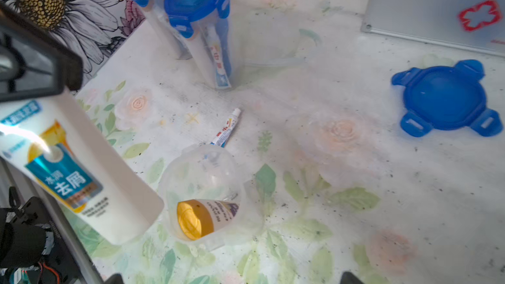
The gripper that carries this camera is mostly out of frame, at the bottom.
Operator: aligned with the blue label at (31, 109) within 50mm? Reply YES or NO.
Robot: NO.
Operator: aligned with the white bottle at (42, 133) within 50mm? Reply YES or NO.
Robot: NO.
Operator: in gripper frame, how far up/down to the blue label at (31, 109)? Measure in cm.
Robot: Up 6.5cm.
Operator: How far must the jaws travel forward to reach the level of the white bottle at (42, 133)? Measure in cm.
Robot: Approx. 2.4cm.
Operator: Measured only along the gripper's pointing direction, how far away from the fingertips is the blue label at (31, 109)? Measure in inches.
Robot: Approx. 1.0in.
